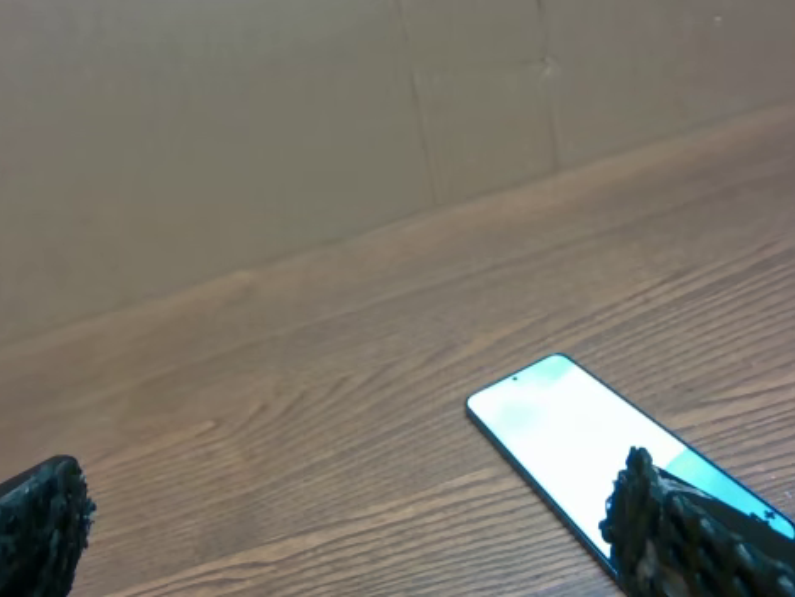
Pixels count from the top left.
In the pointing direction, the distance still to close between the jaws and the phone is 177 mm.
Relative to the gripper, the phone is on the right.
